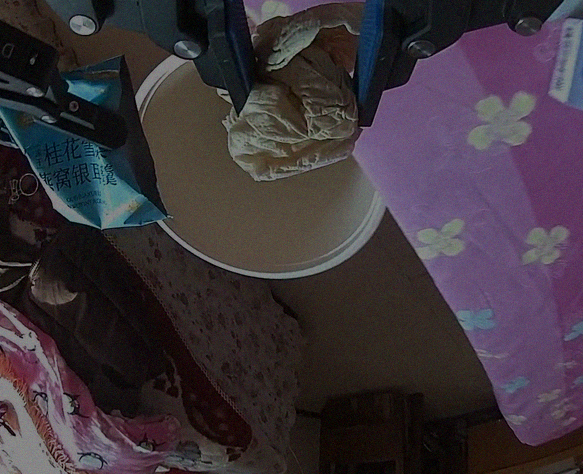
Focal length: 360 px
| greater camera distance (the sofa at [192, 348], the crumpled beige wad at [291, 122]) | sofa |
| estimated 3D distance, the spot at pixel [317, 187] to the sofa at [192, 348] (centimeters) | 39.3 |
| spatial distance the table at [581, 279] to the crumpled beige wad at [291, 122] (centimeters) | 27.7 |
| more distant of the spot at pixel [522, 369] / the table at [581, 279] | spot at pixel [522, 369] |
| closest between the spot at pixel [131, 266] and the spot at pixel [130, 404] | spot at pixel [130, 404] |
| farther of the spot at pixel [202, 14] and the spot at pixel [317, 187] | spot at pixel [317, 187] |
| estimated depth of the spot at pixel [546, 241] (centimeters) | 20.7 |
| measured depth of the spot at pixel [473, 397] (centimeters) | 124.2 |
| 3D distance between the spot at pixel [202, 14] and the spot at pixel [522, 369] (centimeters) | 42.4 |
